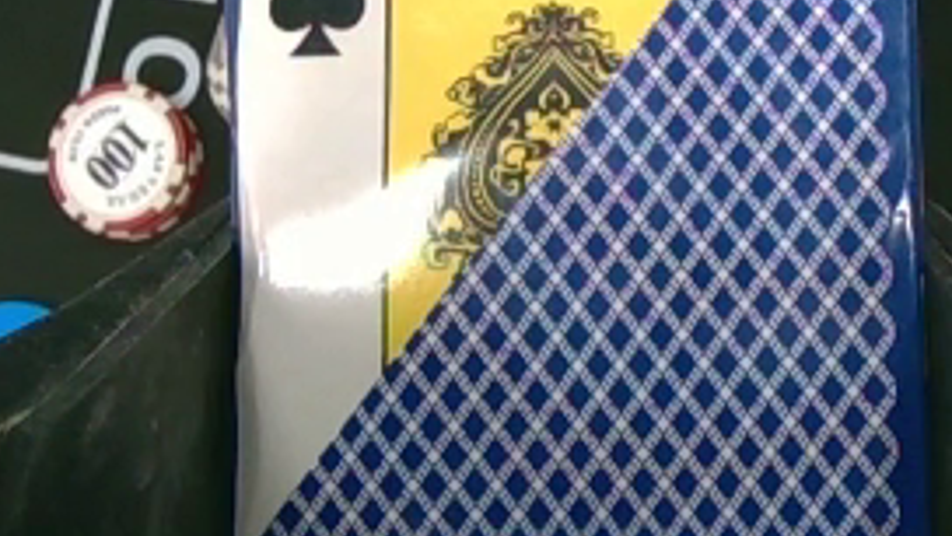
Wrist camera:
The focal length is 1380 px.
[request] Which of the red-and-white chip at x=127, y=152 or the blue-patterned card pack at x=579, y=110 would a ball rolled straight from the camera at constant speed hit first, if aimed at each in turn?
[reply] the blue-patterned card pack
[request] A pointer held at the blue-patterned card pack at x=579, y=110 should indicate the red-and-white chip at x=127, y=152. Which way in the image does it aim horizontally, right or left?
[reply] left
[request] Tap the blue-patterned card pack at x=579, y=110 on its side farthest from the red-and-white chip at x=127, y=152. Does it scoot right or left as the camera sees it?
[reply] left
